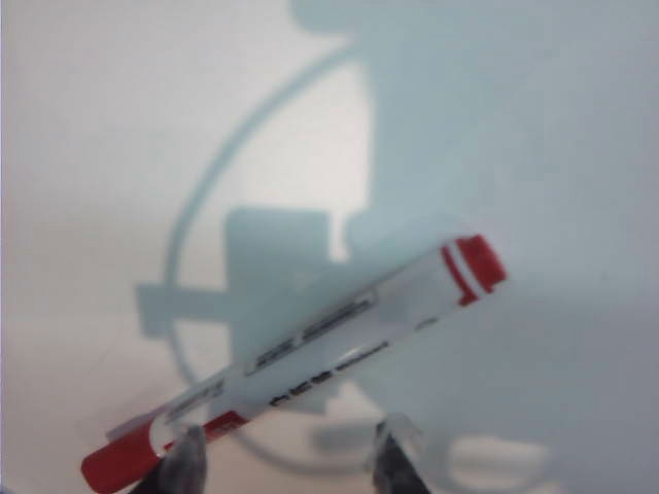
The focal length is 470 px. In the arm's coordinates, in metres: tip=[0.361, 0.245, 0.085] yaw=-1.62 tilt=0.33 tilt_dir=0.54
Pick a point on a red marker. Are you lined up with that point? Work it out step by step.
Red marker: pixel (292, 362)
Spot straight below the gripper: (321, 362)
Gap right in the picture: about -0.008 m
Gap up in the picture: about -0.001 m
Picture right, in the arm's axes = (cos(yaw), sin(yaw)) = (cos(-1.62), sin(-1.62)) = (-0.049, -0.999)
Picture up, in the arm's axes = (-sin(yaw), cos(yaw)) = (0.999, -0.049)
Move = gap right * picture right + gap up * picture up = -0.008 * (-0.049, -0.999) + (-0.001) * (0.999, -0.049) = (-0.001, 0.008) m
Target = tip + move = (0.361, 0.245) + (-0.001, 0.008) = (0.360, 0.253) m
Distance to move = sqrt((-0.001)^2 + 0.008^2) = 0.008 m
Lined up (within 0.02 m)? 0.008 < 0.02, so yes
